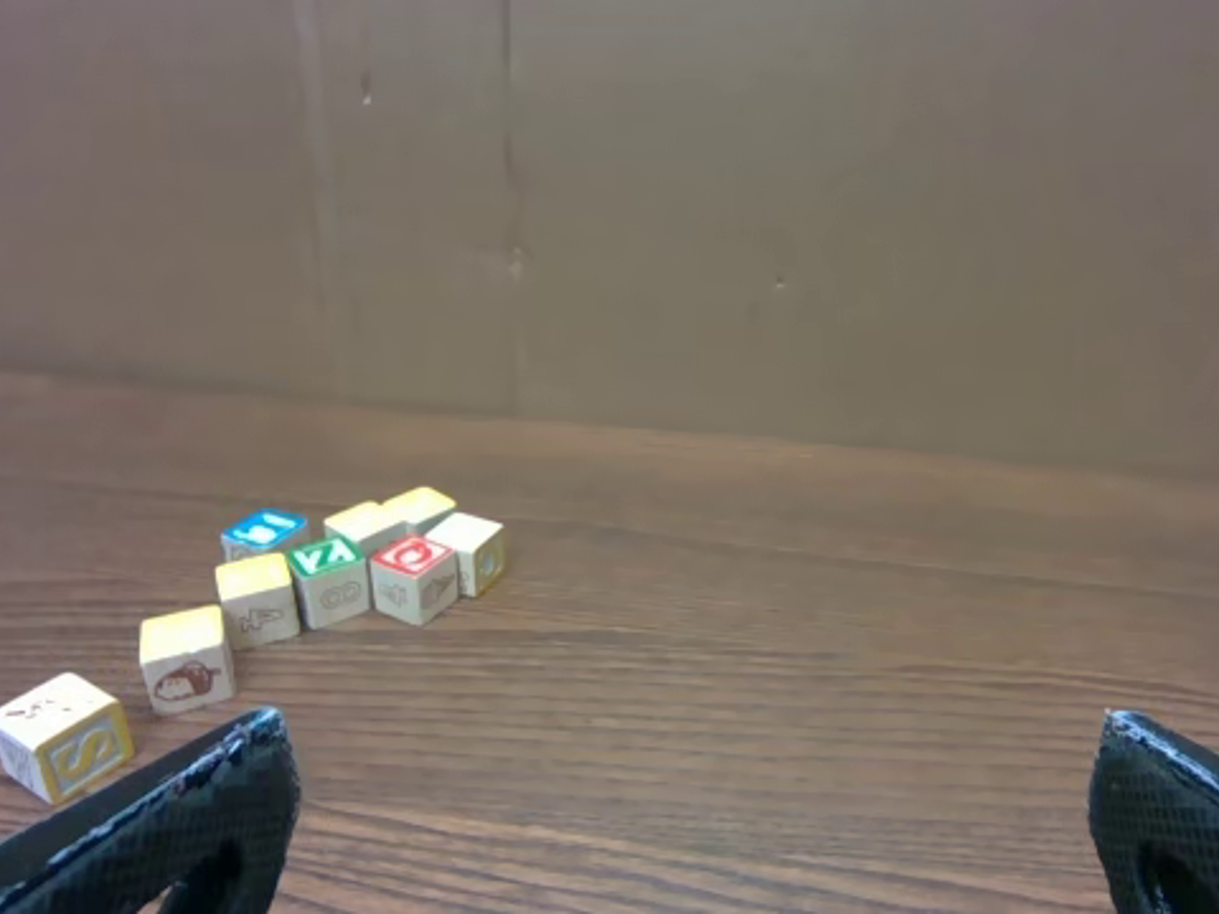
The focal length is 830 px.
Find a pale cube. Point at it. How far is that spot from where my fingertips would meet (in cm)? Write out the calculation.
Where the fingertips would meet: pixel (686, 756), depth ≈ 9.5 cm
Pale cube: pixel (252, 580), depth ≈ 37.9 cm
Ahead = object depth − fingertip depth = 37.9 − 9.5 = 28.4 cm
Right of the fingertips ≈ -20.1 cm
Down from the fingertips ≈ 2.4 cm
Total distance = √(ahead² + right² + down²) = √(28.4² + (-20.1)² + 2.4²) = 34.9 cm
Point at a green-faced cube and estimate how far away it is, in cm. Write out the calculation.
Location: (326, 562)
Opposite edges: (322, 542), (342, 621)
Size in pixels = √((342 − 322)² + (621 − 542)²) = 81 px
Physical size ≈ 4.0 cm
Distance from the camera = focal length × physical size ÷ size in pixels = 830 × 4.0 ÷ 81 = 41.0 cm
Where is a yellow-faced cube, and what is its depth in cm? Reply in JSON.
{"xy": [62, 735], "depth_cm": 29.3}
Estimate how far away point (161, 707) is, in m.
0.338
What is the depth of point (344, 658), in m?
0.380
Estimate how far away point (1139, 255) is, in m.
0.552
